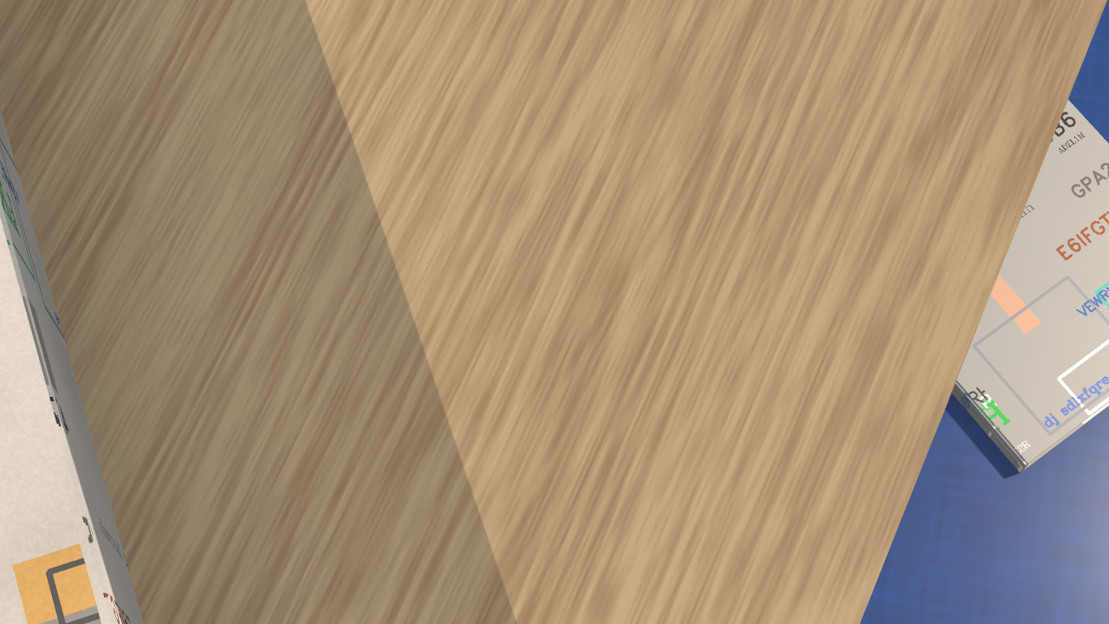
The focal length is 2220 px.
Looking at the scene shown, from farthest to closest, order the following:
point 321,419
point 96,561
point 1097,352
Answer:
point 1097,352, point 321,419, point 96,561

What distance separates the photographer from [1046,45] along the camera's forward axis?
451mm

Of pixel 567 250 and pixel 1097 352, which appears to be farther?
pixel 1097 352

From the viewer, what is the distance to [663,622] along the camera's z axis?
409 millimetres

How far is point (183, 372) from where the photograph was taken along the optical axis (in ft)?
1.399

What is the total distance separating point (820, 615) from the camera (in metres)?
0.409

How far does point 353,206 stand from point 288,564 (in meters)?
0.073

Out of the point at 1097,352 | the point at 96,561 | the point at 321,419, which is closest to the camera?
the point at 96,561

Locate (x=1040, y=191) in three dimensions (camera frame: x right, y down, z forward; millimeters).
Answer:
(212, -52, 966)

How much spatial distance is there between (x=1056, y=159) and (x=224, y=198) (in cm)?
60.6

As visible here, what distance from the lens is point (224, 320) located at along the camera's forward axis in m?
0.430

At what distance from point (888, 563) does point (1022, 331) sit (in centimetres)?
11.6

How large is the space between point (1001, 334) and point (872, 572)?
1.798ft

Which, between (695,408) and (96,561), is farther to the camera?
(695,408)

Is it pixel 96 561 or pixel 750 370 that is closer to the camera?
pixel 96 561

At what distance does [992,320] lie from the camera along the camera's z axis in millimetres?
945

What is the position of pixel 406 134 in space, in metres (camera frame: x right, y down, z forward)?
(-0.030, -0.036, 0.444)

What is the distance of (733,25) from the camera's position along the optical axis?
45.3cm

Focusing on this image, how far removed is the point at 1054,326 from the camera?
0.944 metres

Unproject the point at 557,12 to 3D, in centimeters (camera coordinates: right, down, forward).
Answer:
(0.1, -6.1, 45.4)

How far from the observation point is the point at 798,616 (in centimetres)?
40.9

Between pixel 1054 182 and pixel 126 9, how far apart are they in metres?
0.598

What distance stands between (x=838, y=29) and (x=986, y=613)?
0.509 m
